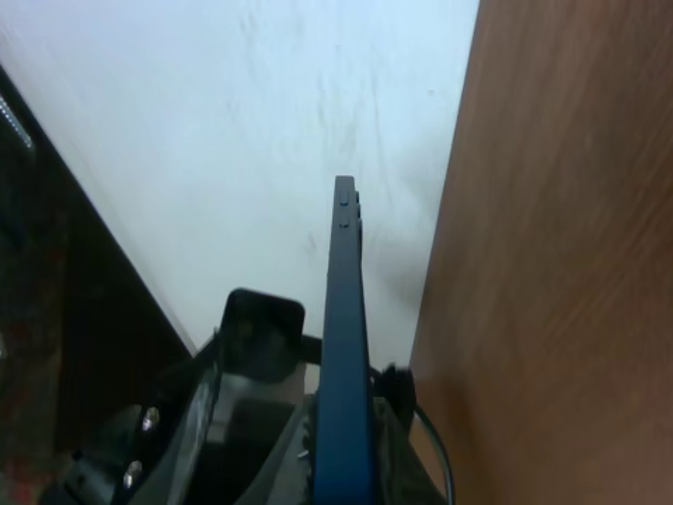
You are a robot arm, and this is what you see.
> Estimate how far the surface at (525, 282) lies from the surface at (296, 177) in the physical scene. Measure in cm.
25.3 centimetres
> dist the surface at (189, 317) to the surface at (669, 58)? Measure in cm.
57.2 centimetres
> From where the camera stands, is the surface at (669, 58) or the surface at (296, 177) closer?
The surface at (669, 58)
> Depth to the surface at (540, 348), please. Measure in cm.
42.9 centimetres
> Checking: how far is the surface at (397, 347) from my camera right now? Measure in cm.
88.3 centimetres
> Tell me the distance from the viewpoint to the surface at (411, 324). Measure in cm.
82.6 centimetres
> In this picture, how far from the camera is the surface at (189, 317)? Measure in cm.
62.1 centimetres
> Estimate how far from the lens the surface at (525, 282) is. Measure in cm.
42.9 centimetres
